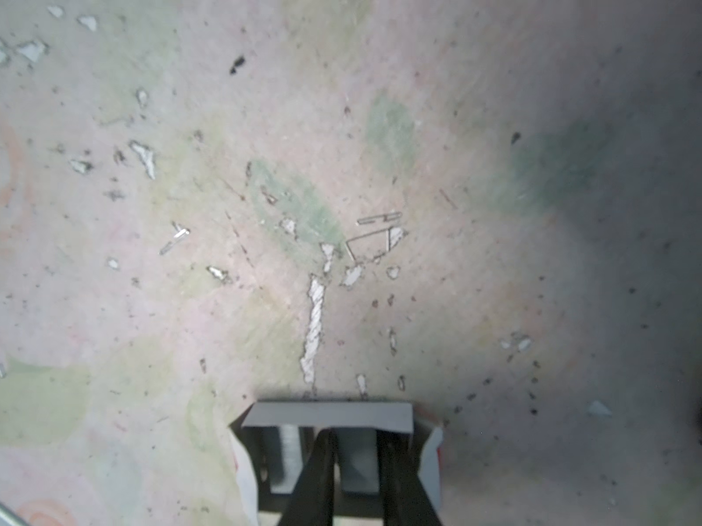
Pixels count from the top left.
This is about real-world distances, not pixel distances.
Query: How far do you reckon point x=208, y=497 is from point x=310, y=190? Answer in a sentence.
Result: It comes to 4.4 inches.
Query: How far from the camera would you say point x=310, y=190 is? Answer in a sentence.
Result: It's about 3.3 inches away.
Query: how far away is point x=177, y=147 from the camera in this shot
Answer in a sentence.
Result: It's about 3.4 inches away.
